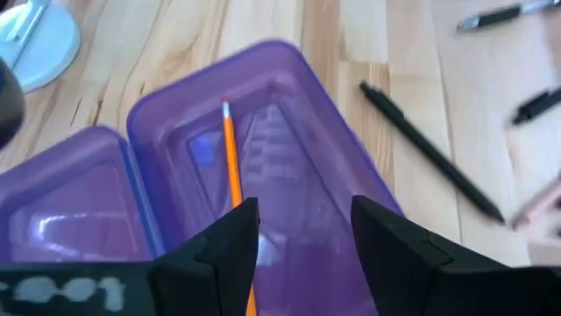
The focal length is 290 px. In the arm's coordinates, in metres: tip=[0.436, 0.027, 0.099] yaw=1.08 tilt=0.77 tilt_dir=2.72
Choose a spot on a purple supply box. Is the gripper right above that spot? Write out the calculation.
Purple supply box: pixel (307, 167)
Where the gripper would land: (306, 245)
Error right in the image ≈ 0.002 m
Error up in the image ≈ 0.059 m
Image right, in the arm's axes = (cos(yaw), sin(yaw)) = (cos(1.08), sin(1.08)) = (0.471, 0.882)
Image up, in the arm's axes = (-sin(yaw), cos(yaw)) = (-0.882, 0.471)
Move = error right × image right + error up × image up = 0.002 × (0.471, 0.882) + 0.059 × (-0.882, 0.471) = (-0.051, 0.030) m
Goal = tip + move = (0.436, 0.027) + (-0.051, 0.030) = (0.385, 0.057) m
Distance to move = √((-0.051)² + 0.030²) = 0.059 m
Lined up (within 0.02 m)? 0.059 ≥ 0.02, so no
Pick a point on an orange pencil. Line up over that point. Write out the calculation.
Orange pencil: pixel (229, 125)
Where the gripper would land: (306, 245)
Error right in the image ≈ -0.059 m
Error up in the image ≈ 0.092 m
Image right, in the arm's axes = (cos(yaw), sin(yaw)) = (cos(1.08), sin(1.08)) = (0.471, 0.882)
Image up, in the arm's axes = (-sin(yaw), cos(yaw)) = (-0.882, 0.471)
Move = error right × image right + error up × image up = -0.059 × (0.471, 0.882) + 0.092 × (-0.882, 0.471) = (-0.109, -0.009) m
Goal = tip + move = (0.436, 0.027) + (-0.109, -0.009) = (0.327, 0.018) m
Distance to move = √((-0.109)² + (-0.009)²) = 0.109 m
Lined up before moving (within 0.02 m)? 0.109 ≥ 0.02, so no
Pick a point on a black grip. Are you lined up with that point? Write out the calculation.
Black grip: pixel (503, 16)
Where the gripper would land: (306, 245)
Error right in the image ≈ 0.186 m
Error up in the image ≈ 0.198 m
Image right, in the arm's axes = (cos(yaw), sin(yaw)) = (cos(1.08), sin(1.08)) = (0.471, 0.882)
Image up, in the arm's axes = (-sin(yaw), cos(yaw)) = (-0.882, 0.471)
Move = error right × image right + error up × image up = 0.186 × (0.471, 0.882) + 0.198 × (-0.882, 0.471) = (-0.087, 0.257) m
Goal = tip + move = (0.436, 0.027) + (-0.087, 0.257) = (0.349, 0.284) m
Distance to move = √((-0.087)² + 0.257²) = 0.271 m
Lined up (within 0.02 m)? 0.271 ≥ 0.02, so no
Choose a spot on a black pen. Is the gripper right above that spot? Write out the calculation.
Black pen: pixel (377, 96)
Where the gripper would land: (306, 245)
Error right in the image ≈ 0.063 m
Error up in the image ≈ 0.119 m
Image right, in the arm's axes = (cos(yaw), sin(yaw)) = (cos(1.08), sin(1.08)) = (0.471, 0.882)
Image up, in the arm's axes = (-sin(yaw), cos(yaw)) = (-0.882, 0.471)
Move = error right × image right + error up × image up = 0.063 × (0.471, 0.882) + 0.119 × (-0.882, 0.471) = (-0.075, 0.112) m
Goal = tip + move = (0.436, 0.027) + (-0.075, 0.112) = (0.361, 0.139) m
Distance to move = √((-0.075)² + 0.112²) = 0.135 m
Lined up (within 0.02 m)? 0.135 ≥ 0.02, so no
